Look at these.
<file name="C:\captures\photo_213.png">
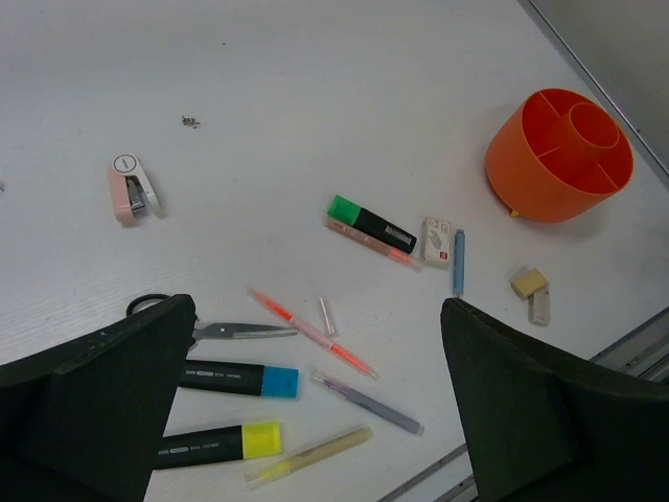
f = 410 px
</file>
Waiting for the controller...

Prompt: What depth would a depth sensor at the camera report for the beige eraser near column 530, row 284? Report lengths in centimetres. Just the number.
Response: 46.5

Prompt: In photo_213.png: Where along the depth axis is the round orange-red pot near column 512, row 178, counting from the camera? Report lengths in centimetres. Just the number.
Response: 47.5

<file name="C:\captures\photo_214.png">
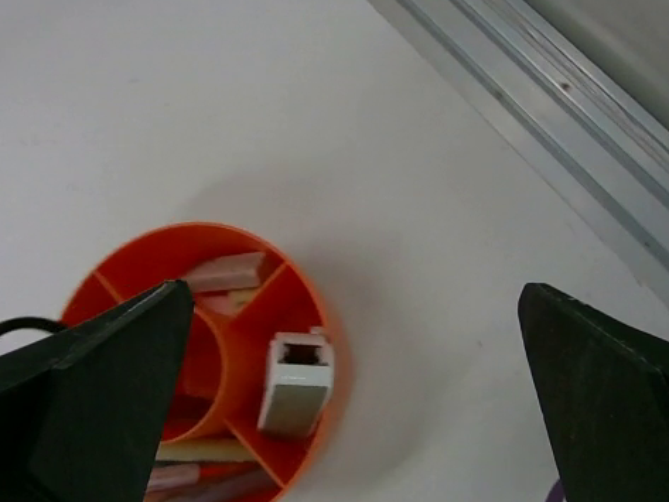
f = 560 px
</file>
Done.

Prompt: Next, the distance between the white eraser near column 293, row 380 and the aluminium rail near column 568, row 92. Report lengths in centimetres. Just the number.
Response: 29.3

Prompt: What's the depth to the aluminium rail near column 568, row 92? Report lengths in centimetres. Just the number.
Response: 39.2

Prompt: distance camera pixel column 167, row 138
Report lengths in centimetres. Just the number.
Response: 42.0

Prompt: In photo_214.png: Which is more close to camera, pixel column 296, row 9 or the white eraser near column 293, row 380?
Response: white eraser near column 293, row 380

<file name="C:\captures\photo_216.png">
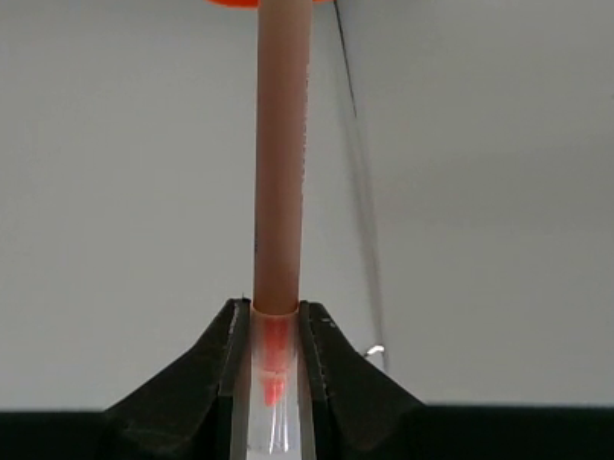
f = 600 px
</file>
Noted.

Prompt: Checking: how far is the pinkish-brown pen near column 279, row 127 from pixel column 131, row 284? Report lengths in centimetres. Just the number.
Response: 46.7

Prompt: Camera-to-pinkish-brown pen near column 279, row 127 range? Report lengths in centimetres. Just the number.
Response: 11.7

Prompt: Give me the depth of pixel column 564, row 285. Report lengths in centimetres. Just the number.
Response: 62.5

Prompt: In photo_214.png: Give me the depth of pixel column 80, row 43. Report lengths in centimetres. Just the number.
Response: 45.7

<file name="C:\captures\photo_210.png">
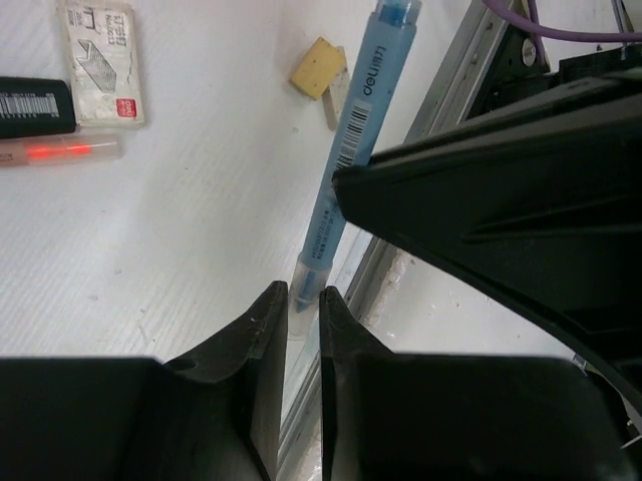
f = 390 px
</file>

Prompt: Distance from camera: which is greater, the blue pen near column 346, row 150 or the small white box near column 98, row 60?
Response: small white box

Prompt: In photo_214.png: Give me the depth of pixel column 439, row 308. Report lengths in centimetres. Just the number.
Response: 35.5

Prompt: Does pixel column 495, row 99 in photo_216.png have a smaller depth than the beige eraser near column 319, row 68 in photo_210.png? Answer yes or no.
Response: No

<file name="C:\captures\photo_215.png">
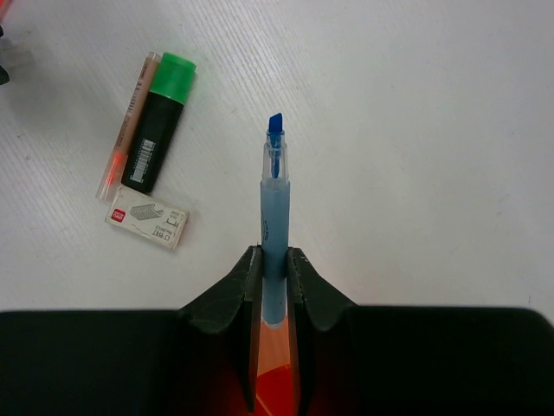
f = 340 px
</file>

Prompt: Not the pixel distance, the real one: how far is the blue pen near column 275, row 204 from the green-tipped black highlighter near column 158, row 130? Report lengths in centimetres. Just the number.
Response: 16.6

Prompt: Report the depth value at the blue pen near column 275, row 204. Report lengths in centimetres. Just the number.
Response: 12.2

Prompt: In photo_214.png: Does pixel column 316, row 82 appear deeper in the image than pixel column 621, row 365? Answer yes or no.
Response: Yes

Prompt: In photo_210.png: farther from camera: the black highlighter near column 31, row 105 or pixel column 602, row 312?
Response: black highlighter near column 31, row 105

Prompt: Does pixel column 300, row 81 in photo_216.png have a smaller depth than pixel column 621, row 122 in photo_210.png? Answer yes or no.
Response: No

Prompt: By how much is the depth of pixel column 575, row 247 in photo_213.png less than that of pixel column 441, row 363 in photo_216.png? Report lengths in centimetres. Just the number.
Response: 21.3

